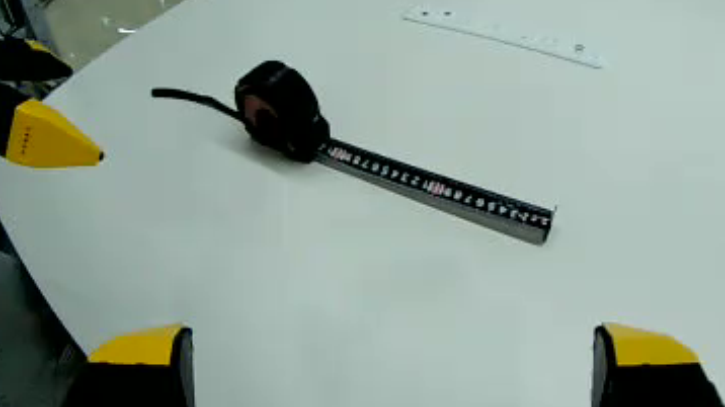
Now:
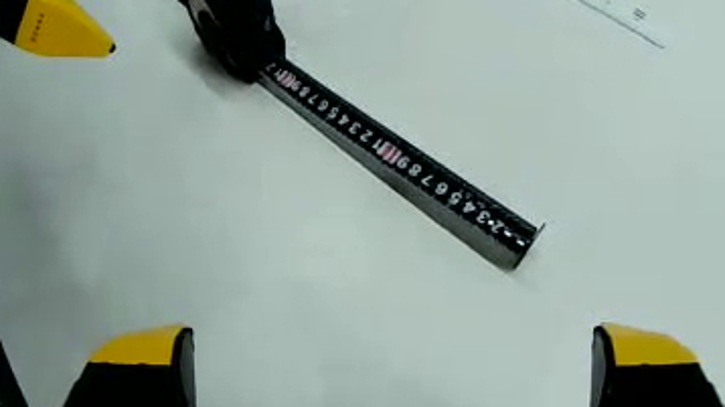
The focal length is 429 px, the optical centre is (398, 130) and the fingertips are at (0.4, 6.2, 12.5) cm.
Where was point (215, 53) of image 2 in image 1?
[272, 144]
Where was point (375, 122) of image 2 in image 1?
[418, 169]
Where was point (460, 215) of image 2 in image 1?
[499, 216]
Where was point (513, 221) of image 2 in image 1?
[534, 211]
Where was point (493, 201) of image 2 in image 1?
[517, 201]
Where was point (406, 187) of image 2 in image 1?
[454, 207]
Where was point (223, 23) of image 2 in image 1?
[283, 118]
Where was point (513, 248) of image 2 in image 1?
[541, 227]
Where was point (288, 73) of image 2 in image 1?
[339, 149]
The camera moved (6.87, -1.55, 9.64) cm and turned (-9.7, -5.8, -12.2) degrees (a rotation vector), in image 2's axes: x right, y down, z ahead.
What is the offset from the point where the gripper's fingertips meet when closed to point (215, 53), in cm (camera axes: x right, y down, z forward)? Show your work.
Same point in image 1: (272, 144)
Lens distortion: too large to triangulate
Depth by eye ≈ 31.0 cm
Right of the camera ≈ -14.3 cm
Down from the camera ≈ -6.0 cm
Offset = (right, down, depth) - fingertips = (-14.3, -6.0, 31.0) - (0.4, 6.2, 12.5) = (-14.7, -12.2, 18.5) cm
Between the fingers? no
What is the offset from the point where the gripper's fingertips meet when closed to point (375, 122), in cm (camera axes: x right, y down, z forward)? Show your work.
Same point in image 1: (418, 169)
Lens distortion: small
With the camera's turn undone = (418, 169) rotated by (9.7, 5.8, 12.2) degrees = (461, 105)
Disparity in x = 461 - 375 = 86 px
Pixels from centre = 461 - 398 = 63 px
Depth = (focal length · move right - pixels from centre · move ahead) / disparity = (429 · 6.87 - 63 · 9.64) / 86 = (2947.23 - 607.32) / 86 = 2339.91 / 86 = 27.2 cm
Right of the camera = (x - centre x) · depth / focal length = (375 - 398) · 27.2 / 429 = -1.5 cm
Down from the camera = (y - centre y) · depth / focal length = (122 - 130) · 27.2 / 429 = -0.5 cm
Offset = (right, down, depth) - fingertips = (-1.5, -0.5, 27.2) - (0.4, 6.2, 12.5) = (-1.9, -6.7, 14.7) cm
Between the fingers? no
